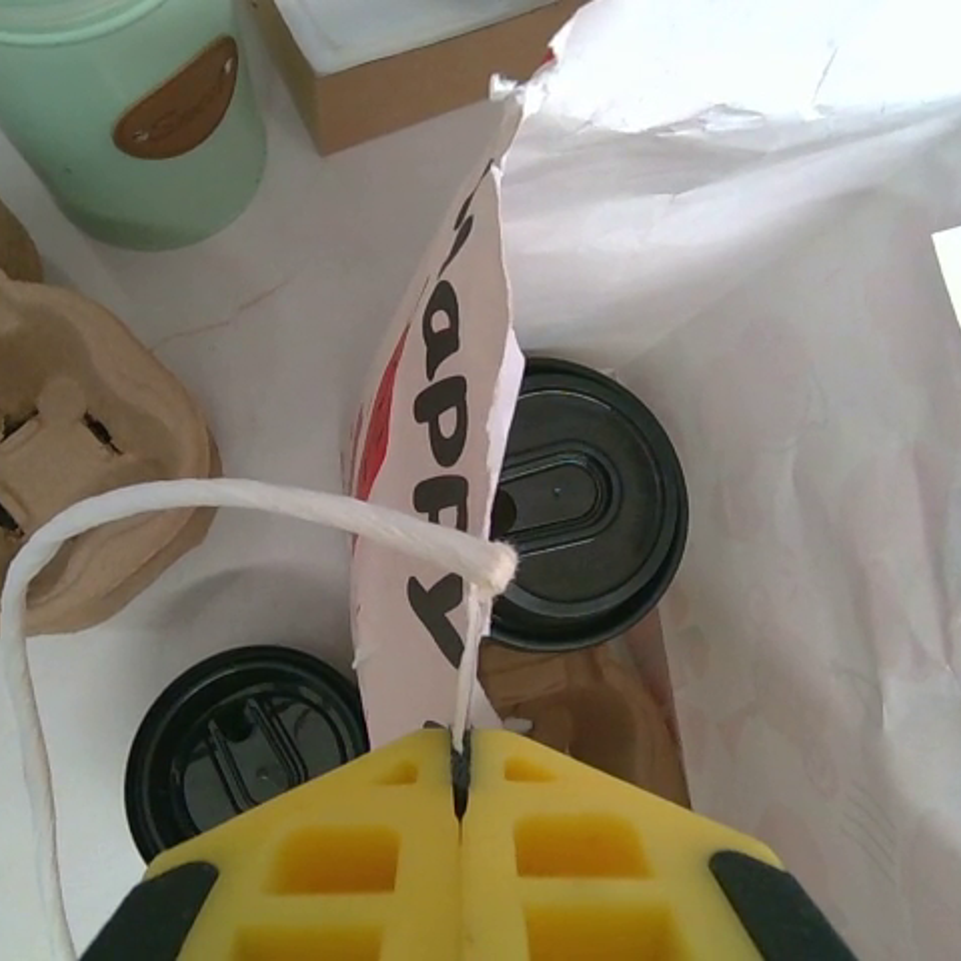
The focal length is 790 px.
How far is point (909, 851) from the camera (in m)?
0.186
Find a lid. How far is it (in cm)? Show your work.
Pixel: (253, 721)
Edge pixels: (127, 785), (343, 677)
Apparent size = √((343 − 127)² + (785 − 677)²) = 241 px
Actual size ≈ 8.3 cm
Depth = focal length × actual size / apparent size = 790 × 8.3 / 241 = 27.2 cm
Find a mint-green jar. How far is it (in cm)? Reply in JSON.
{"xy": [123, 99], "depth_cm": 26.5}
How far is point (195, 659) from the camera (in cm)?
33.5
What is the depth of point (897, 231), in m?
0.173
